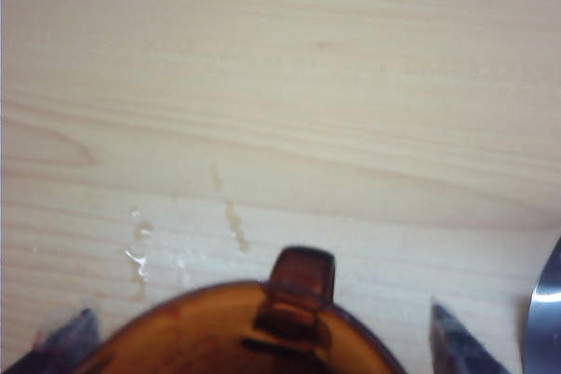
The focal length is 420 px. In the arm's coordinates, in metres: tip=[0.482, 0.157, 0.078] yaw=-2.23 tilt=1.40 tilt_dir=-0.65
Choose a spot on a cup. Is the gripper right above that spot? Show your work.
Cup: pixel (242, 337)
Where the gripper would land: (263, 314)
Offset right in the picture ~ -0.002 m
Offset up in the picture ~ -0.010 m
Picture right, in the arm's axes = (cos(yaw), sin(yaw)) = (cos(-2.23), sin(-2.23)) = (-0.612, -0.790)
Picture up, in the arm's axes = (-sin(yaw), cos(yaw)) = (0.790, -0.612)
Move = offset right * picture right + offset up * picture up = -0.002 * (-0.612, -0.790) + (-0.010) * (0.790, -0.612) = (-0.007, 0.008) m
New position = tip + move = (0.482, 0.157) + (-0.007, 0.008) = (0.475, 0.165) m
Distance to move = sqrt((-0.007)**2 + 0.008**2) = 0.011 m
Lined up (within 0.02 m)? 0.011 < 0.02, so yes
